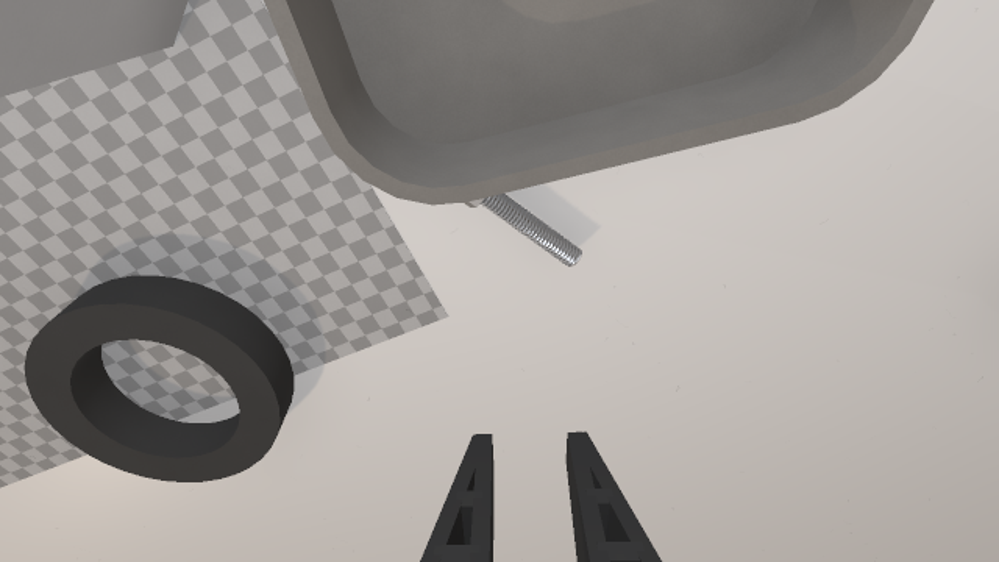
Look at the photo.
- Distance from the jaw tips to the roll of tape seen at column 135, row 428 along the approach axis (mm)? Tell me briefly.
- About 125mm along the axis.
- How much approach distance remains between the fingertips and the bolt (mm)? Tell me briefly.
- 133mm.
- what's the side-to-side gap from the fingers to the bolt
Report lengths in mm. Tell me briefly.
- 8mm to the right or so.
